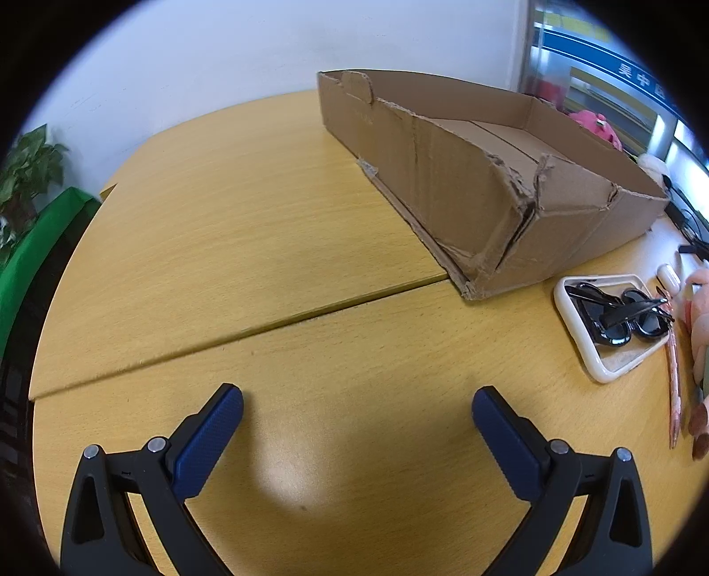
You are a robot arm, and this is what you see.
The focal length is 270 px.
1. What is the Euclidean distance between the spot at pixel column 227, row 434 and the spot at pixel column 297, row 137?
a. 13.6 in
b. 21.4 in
a
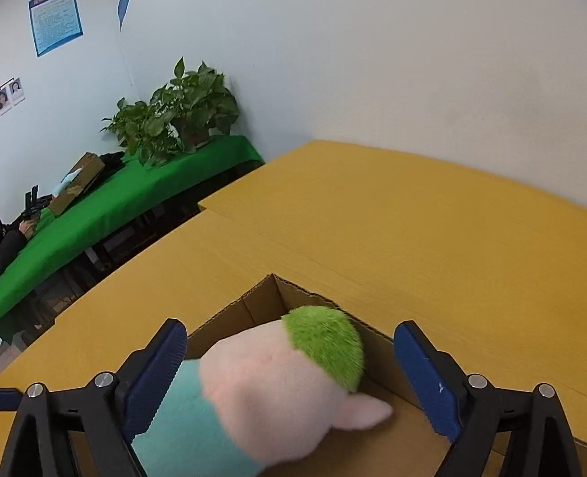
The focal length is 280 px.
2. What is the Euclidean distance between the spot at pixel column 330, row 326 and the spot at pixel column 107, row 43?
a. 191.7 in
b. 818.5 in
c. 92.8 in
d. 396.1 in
c
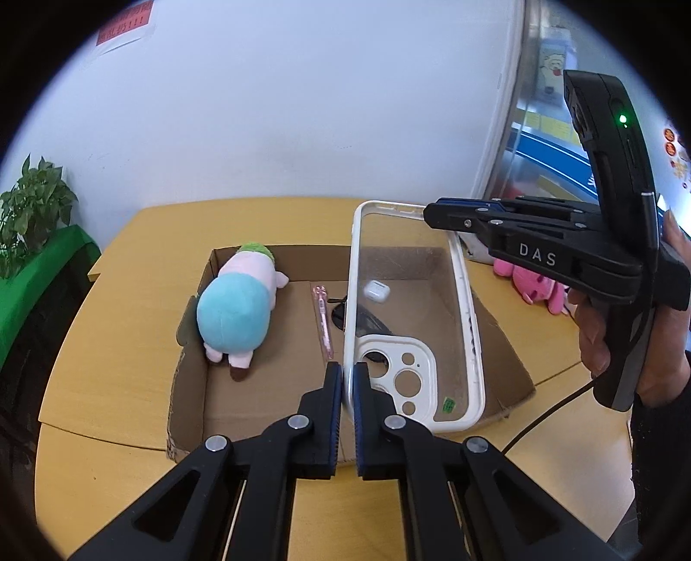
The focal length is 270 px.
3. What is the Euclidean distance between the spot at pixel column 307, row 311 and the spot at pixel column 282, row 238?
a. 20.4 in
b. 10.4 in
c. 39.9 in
b
